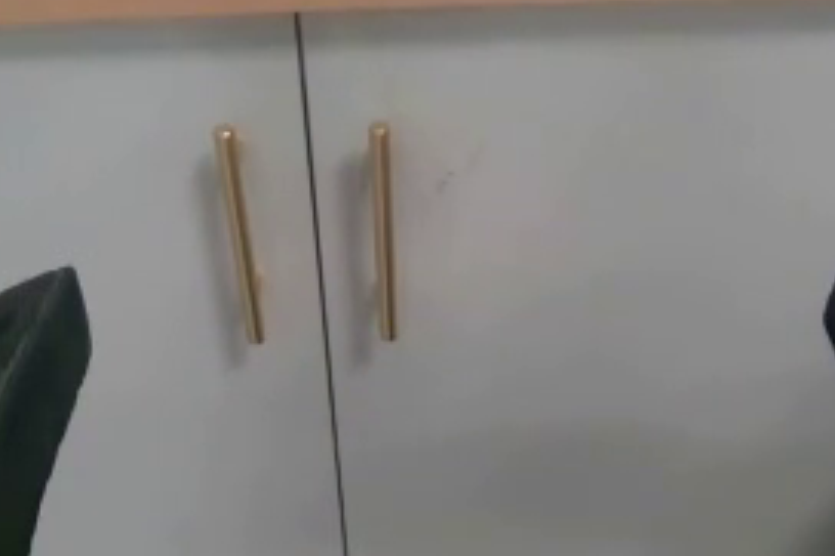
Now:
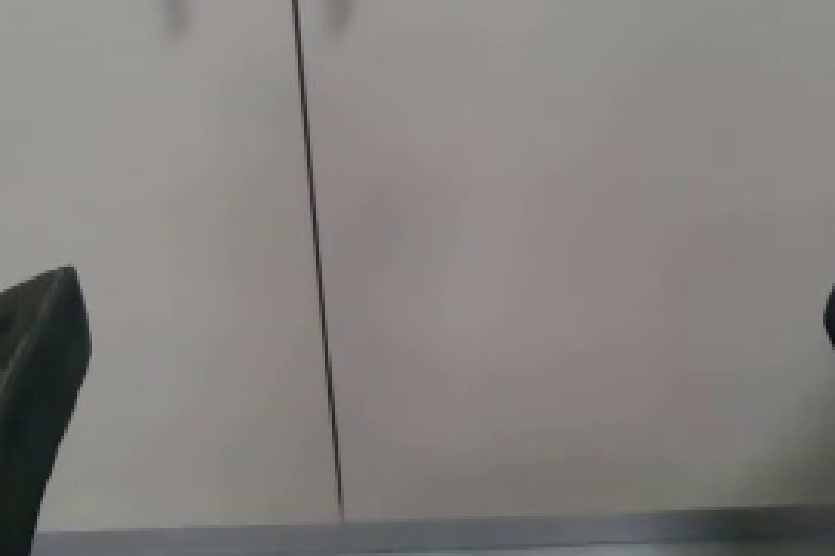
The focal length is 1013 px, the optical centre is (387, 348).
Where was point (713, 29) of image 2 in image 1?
[653, 358]
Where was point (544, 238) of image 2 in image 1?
[522, 487]
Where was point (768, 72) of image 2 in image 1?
[697, 383]
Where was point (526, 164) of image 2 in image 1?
[507, 441]
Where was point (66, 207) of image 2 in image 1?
[140, 472]
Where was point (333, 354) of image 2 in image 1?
out of view
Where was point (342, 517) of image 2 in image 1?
out of view
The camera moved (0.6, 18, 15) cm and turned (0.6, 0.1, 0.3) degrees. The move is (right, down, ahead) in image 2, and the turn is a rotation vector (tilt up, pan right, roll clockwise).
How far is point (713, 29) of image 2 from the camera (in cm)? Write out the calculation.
Same point in image 1: (653, 358)
Lens distortion: small
Corrected for the turn = (653, 358) rotated by (-0.6, -0.1, -0.3) degrees = (651, 367)
Disparity in y = 367 - 29 = 338 px
Pixels from centre = 367 - 348 = 19 px
Depth = (focal length × move down - pixels from centre × move ahead) / disparity = (1013 × 18 - 19 × 15) / 338 = (18234 - 285) / 338 = 17949 / 338 = 53.1 cm
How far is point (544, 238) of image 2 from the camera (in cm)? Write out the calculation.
Same point in image 1: (522, 487)
Lens distortion: small
Corrected for the turn = (522, 487) rotated by (-0.6, -0.1, -0.3) degrees = (521, 497)
Disparity in y = 497 - 238 = 259 px
Pixels from centre = 497 - 348 = 149 px
Depth = (focal length × move down - pixels from centre × move ahead) / disparity = (1013 × 18 - 149 × 15) / 259 = (18234 - 2235) / 259 = 15999 / 259 = 61.8 cm
